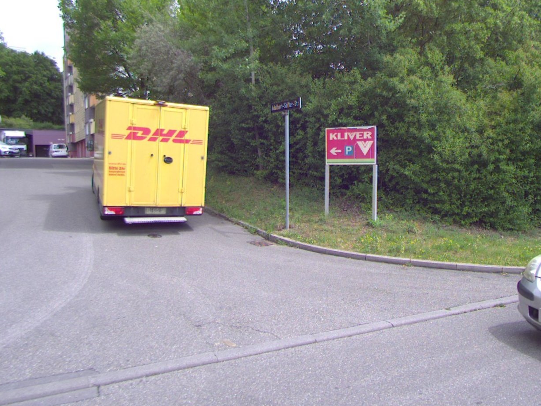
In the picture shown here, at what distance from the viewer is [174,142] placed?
8936mm

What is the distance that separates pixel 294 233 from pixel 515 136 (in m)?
5.41

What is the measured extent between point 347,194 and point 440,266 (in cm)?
428

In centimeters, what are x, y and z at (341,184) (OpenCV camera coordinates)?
(198, -48, 1205)

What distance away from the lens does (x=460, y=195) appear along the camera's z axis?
1004 cm

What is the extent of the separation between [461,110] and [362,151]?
2.54 meters

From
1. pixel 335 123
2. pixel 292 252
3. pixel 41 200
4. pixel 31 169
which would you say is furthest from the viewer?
pixel 31 169

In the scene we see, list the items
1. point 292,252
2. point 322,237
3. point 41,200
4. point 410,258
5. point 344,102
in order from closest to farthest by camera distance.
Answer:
point 410,258
point 292,252
point 322,237
point 344,102
point 41,200

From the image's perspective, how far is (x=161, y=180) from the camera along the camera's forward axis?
352 inches

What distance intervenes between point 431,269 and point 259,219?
430 cm

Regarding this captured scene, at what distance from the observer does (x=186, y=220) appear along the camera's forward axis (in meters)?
9.92

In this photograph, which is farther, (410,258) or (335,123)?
(335,123)

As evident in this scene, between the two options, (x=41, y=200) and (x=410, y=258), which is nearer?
(x=410, y=258)

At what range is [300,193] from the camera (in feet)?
38.5

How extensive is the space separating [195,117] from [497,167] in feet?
22.4

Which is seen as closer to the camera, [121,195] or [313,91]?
[121,195]

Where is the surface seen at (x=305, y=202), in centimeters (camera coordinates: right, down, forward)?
(90, -1, 1110)

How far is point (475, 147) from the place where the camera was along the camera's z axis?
9.53 m

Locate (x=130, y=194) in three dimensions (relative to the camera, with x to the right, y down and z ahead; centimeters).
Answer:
(-277, -18, 876)

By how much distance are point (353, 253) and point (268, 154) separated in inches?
218

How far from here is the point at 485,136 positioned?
31.4 ft

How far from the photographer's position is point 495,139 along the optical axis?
954 cm

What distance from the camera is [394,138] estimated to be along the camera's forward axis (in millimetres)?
10567
